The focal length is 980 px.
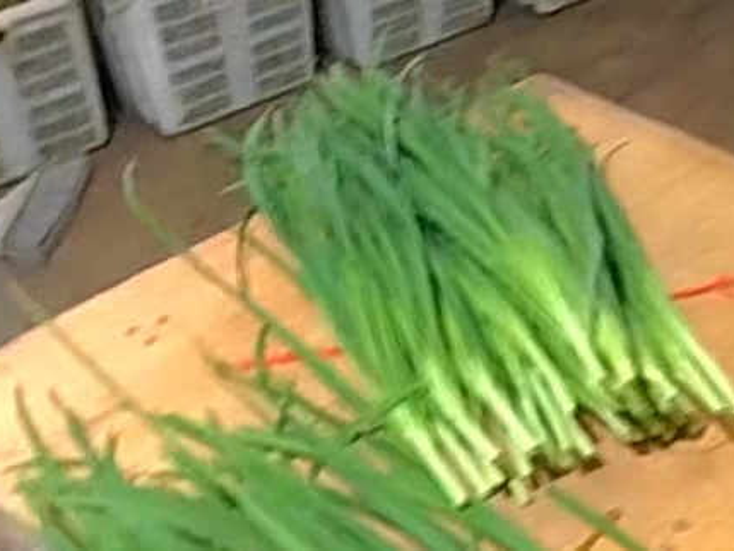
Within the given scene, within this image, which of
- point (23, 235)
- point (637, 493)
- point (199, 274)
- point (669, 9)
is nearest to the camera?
point (637, 493)

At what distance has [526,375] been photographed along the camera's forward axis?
55.0 cm

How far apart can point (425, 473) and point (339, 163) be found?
0.281m

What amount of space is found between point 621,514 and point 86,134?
164.8 cm

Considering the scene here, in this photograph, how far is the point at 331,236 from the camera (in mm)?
690

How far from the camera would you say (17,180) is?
1.918 meters

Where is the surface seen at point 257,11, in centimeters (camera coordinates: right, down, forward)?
(-22.0, -53.2, 197.8)

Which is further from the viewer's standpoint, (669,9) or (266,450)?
(669,9)

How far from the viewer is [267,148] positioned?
0.806 m

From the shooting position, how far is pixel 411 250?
62.8 cm

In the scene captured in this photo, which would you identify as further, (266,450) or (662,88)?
(662,88)

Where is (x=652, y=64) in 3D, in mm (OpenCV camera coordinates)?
(672, -497, 2298)

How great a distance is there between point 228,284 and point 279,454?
0.158m

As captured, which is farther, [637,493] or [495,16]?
[495,16]

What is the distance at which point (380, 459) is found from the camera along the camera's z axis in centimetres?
54.6

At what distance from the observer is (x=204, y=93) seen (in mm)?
1992

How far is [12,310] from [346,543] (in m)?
1.219

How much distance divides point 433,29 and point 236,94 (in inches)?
18.28

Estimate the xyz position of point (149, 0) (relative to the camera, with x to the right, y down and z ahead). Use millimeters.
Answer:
(-402, -508, 1824)

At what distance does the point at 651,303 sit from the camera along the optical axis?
594 mm

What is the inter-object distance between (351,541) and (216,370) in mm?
173

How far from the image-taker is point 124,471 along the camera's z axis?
1.834 feet

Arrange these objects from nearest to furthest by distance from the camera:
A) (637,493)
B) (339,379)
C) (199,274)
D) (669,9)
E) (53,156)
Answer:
1. (637,493)
2. (339,379)
3. (199,274)
4. (53,156)
5. (669,9)
